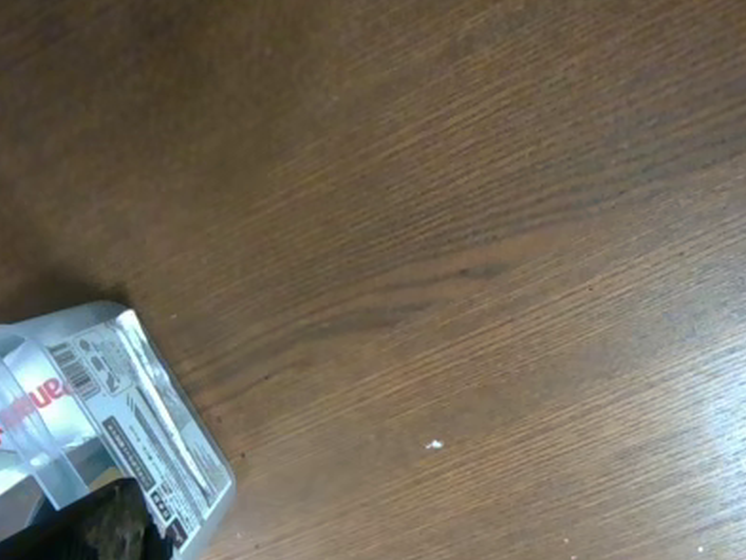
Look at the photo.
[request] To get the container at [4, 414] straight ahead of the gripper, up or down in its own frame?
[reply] down
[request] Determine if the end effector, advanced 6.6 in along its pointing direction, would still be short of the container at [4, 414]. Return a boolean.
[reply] false
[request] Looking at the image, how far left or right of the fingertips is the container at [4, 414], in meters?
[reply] left by 0.135
